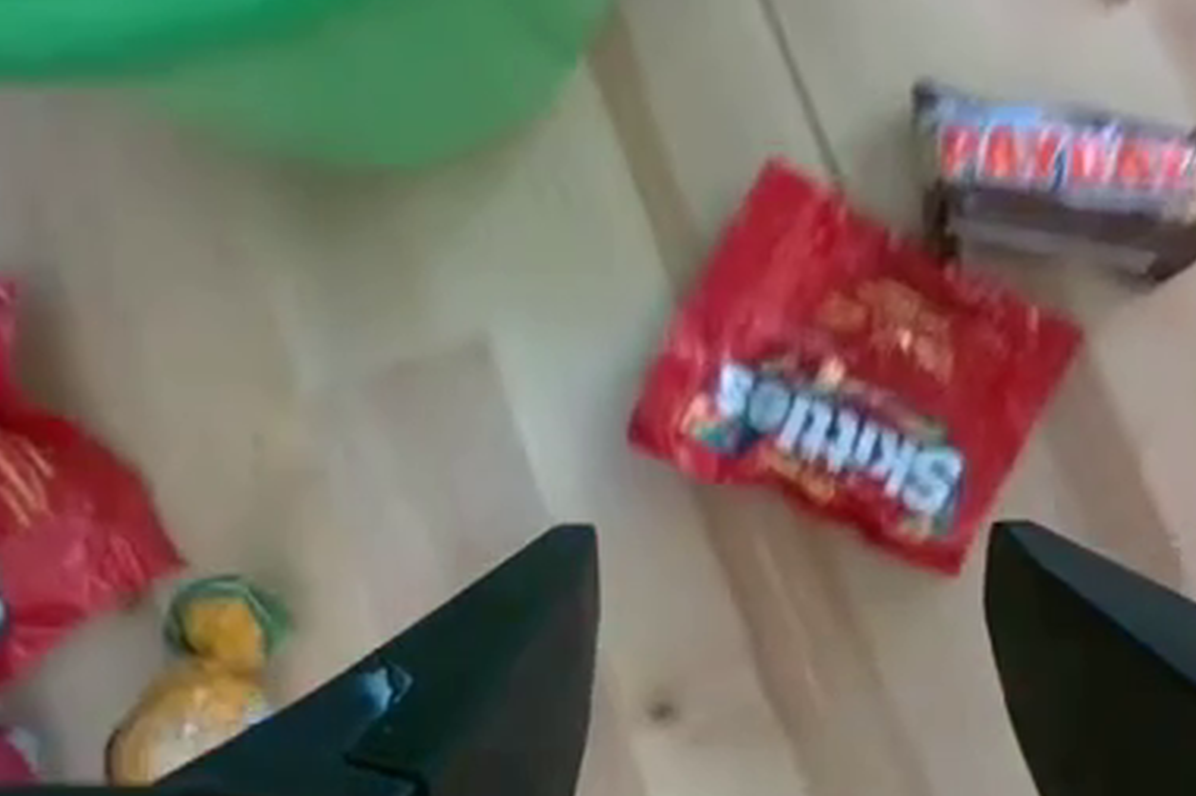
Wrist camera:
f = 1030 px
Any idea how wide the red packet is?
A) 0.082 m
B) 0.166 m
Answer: A) 0.082 m
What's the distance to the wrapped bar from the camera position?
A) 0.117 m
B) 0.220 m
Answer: B) 0.220 m
